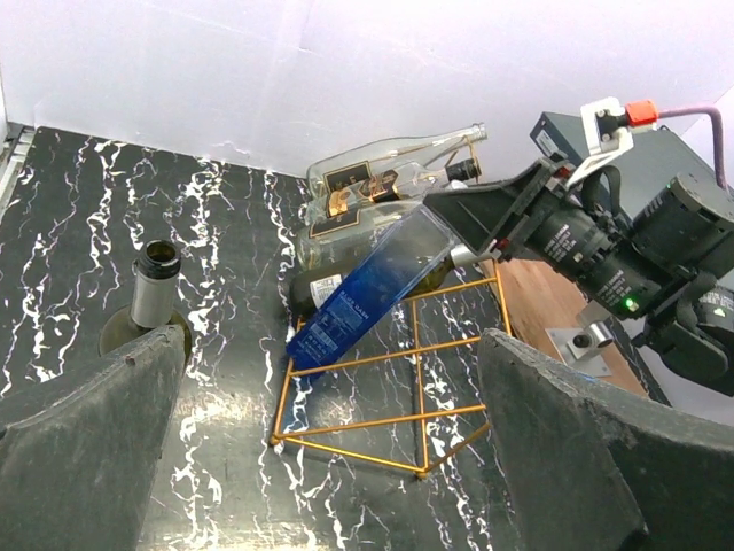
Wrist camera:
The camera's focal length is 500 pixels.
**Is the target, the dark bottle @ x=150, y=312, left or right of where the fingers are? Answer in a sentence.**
Pretty sure it's left.

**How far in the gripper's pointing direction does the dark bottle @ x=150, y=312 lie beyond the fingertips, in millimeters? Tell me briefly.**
129 millimeters in the pointing direction.

